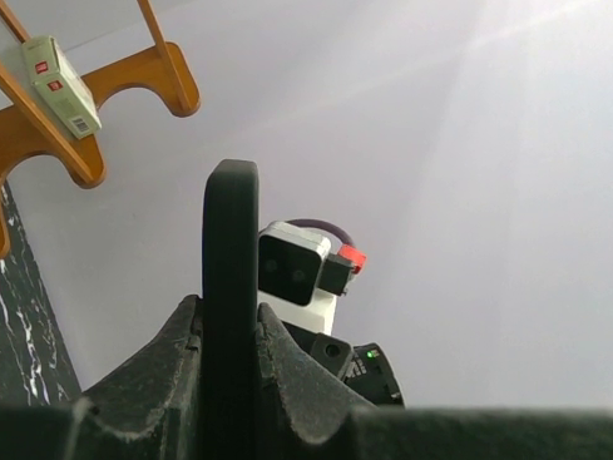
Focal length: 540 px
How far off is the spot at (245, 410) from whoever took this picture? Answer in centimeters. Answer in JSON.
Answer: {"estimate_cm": 11.2}
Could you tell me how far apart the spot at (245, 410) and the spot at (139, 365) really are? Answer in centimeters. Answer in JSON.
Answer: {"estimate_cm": 2.9}
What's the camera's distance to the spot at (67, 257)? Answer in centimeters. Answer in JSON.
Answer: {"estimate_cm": 78.7}
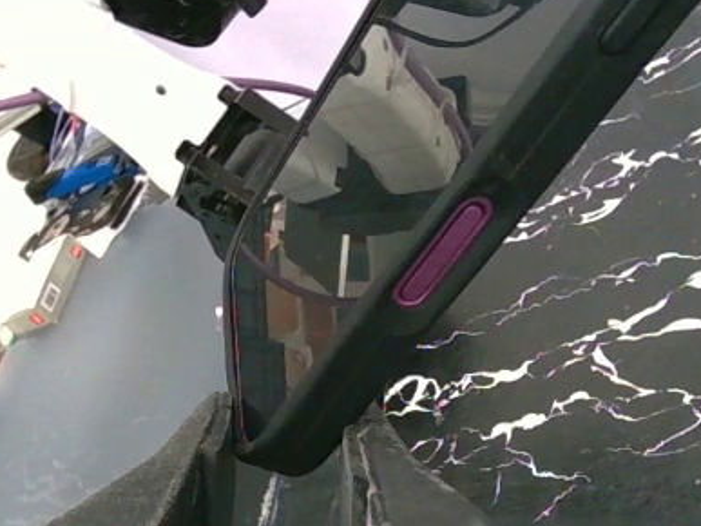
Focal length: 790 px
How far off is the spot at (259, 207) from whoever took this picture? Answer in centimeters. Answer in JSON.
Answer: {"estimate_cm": 17.0}
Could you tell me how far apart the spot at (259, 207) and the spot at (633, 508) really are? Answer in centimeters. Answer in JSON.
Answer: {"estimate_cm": 24.1}
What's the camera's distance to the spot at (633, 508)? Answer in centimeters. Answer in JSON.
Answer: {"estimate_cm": 32.9}
